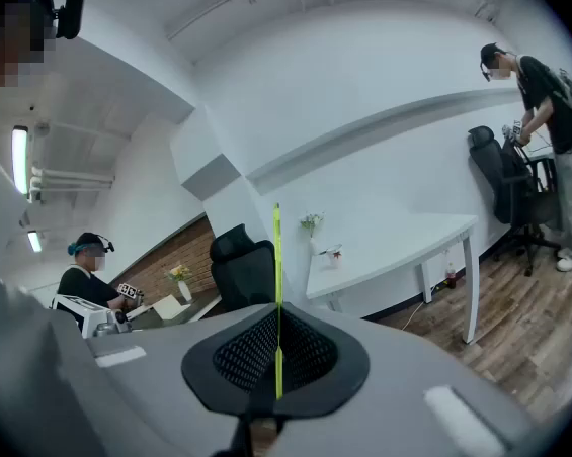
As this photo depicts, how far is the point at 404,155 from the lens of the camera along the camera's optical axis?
94.8 centimetres

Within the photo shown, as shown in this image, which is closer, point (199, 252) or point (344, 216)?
point (344, 216)

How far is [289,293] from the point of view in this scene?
1036 mm

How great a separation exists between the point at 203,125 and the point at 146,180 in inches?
42.46

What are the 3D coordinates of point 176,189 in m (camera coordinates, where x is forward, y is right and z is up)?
(1.216, -1.021, 0.369)

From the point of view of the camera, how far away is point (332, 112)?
2.892 ft

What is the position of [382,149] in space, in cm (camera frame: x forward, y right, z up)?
(98.1, 73.1, 59.8)

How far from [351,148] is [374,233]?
64.4cm

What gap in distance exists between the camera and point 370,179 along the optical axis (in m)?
1.021

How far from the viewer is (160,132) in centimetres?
120.1

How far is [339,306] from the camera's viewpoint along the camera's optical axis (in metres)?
1.091

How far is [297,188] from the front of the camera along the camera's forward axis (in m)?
1.132

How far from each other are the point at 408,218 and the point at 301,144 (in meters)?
0.864

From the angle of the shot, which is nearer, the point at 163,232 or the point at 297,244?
the point at 297,244

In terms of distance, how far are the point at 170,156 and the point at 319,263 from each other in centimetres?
164.9

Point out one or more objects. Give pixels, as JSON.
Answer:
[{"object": "stick", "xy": [277, 277]}]

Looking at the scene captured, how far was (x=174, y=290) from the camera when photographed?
1521 millimetres

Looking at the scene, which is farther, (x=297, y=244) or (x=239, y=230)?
(x=297, y=244)
